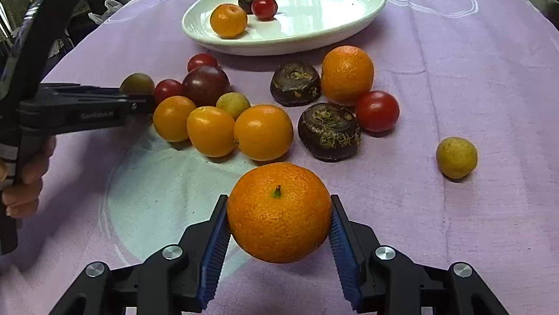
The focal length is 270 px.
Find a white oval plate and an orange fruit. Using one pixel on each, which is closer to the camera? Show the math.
White oval plate: at (325, 7), depth: about 32.1 cm
Orange fruit: at (279, 206), depth: about 9.5 cm
Compare the depths: 9.5 < 32.1
Closer to the camera: orange fruit
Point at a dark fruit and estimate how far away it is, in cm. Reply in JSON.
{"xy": [294, 81], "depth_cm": 21.0}
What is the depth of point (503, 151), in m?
0.145
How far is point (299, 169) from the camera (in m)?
0.110
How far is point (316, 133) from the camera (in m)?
0.168
